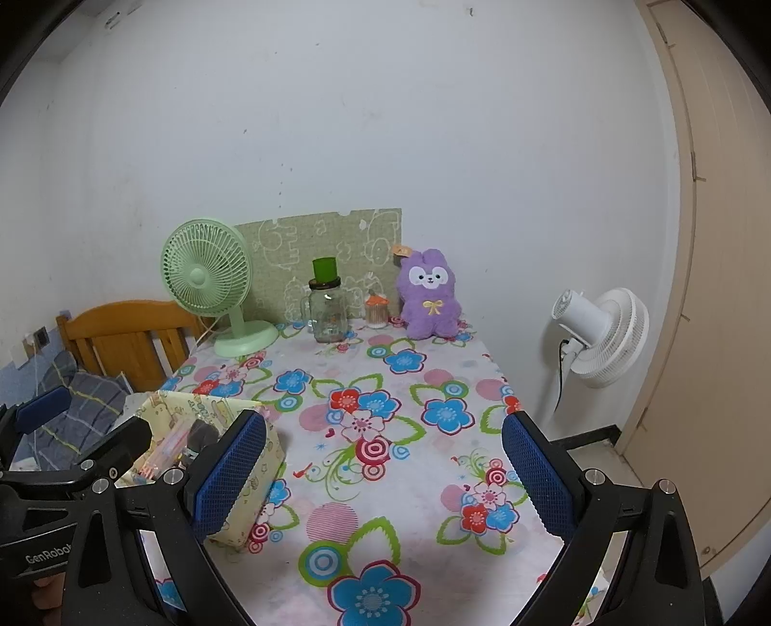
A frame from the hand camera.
Does the left half of the photo contain more or less of the white fan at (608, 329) than the right half?
[a] less [b] more
Answer:
a
If this photo were rotated 180 degrees, would the white fan end up right of centre?
[a] yes [b] no
Answer:
b
